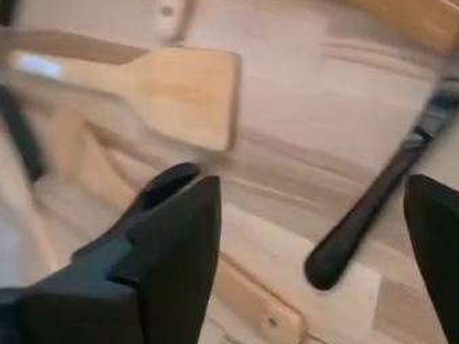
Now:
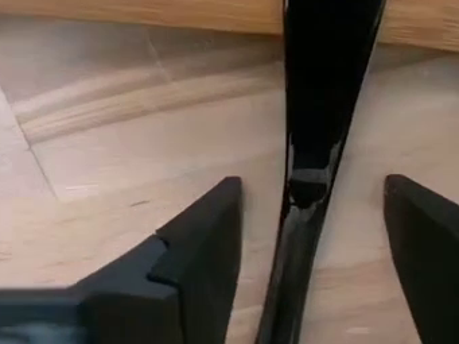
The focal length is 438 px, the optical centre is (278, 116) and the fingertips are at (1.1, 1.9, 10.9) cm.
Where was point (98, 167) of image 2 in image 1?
[343, 79]
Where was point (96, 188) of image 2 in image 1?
[337, 88]
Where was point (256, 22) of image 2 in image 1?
[439, 47]
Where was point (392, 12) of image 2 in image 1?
out of view
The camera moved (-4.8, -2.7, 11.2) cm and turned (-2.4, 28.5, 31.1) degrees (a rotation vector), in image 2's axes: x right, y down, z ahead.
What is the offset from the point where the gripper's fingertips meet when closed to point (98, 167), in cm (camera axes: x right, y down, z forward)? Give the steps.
In image 1: (343, 79)
Lens distortion: small
Without the rotation = (343, 79) rotated by (2.4, -28.5, -31.1) degrees = (92, 89)
Disparity in y = 89 - 167 = -78 px
Pixels from centre = 89 - 116 = -27 px
Depth = (focal length * move down - pixels from centre * move ahead) / disparity = (438 * (-2.7) - (-27) * 11.2) / (-78) = (-1182.6 - (-302.4)) / (-78) = -880.2 / (-78) = 11.3 cm
Right of the camera = (x - centre x) * depth / focal length = (98 - 278) * 11.3 / 438 = -4.6 cm
Down from the camera = (y - centre y) * depth / focal length = (167 - 116) * 11.3 / 438 = 1.3 cm
From the fingertips = (right, down, depth) - fingertips = (-4.6, 1.3, 11.3) - (1.1, 1.9, 10.9) = (-5.7, -0.6, 0.4) cm
Between the fingers? no
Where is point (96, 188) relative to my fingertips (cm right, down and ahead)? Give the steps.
In image 1: (337, 88)
Lens distortion: small
Without the rotation = (337, 88) rotated by (2.4, -28.5, -31.1) degrees = (92, 101)
Disparity in y = 101 - 188 = -87 px
Pixels from centre = 101 - 116 = -15 px
Depth = (focal length * move down - pixels from centre * move ahead) / disparity = (438 * (-2.7) - (-15) * 11.2) / (-87) = (-1182.6 - (-168)) / (-87) = -1014.6 / (-87) = 11.7 cm
Right of the camera = (x - centre x) * depth / focal length = (96 - 278) * 11.7 / 438 = -4.9 cm
Down from the camera = (y - centre y) * depth / focal length = (188 - 116) * 11.7 / 438 = 1.9 cm
From the fingertips = (right, down, depth) - fingertips = (-4.9, 1.9, 11.7) - (1.1, 1.9, 10.9) = (-6.0, 0.0, 0.8) cm
Between the fingers? no
